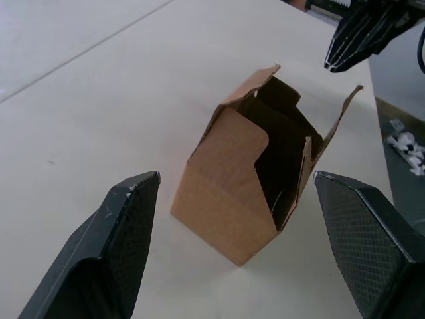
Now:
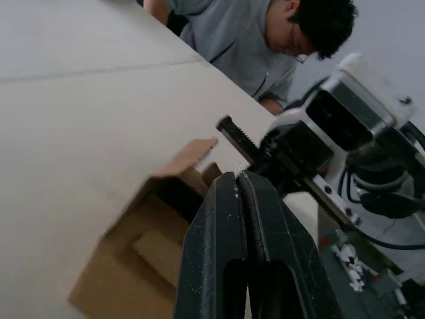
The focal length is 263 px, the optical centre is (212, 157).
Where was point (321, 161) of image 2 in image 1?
moved
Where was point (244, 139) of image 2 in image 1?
moved
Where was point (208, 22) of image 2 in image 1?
out of view
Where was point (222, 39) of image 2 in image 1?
out of view
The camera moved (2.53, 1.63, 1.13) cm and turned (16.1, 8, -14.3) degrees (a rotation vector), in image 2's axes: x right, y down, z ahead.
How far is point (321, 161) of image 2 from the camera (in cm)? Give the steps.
Same point in image 1: it moved, so can't triangulate
Estimated depth ≈ 16.8 cm
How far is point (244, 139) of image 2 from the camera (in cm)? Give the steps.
Same point in image 1: it moved, so can't triangulate
Estimated depth ≈ 18.8 cm
